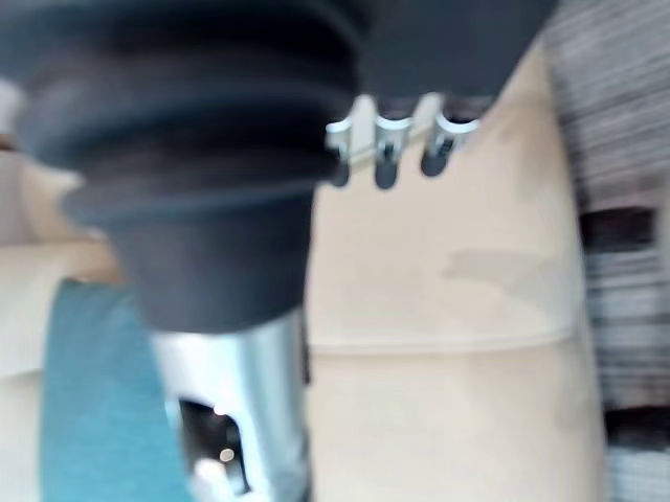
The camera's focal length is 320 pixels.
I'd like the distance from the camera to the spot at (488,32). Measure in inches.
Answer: 2.8 in
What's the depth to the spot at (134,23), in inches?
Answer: 1.6 in
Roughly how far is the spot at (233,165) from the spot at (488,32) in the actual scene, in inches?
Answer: 2.6 in
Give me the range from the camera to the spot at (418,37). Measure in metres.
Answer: 0.068 m
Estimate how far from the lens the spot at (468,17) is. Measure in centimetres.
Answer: 6.6 cm
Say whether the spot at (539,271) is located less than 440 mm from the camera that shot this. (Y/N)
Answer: Y
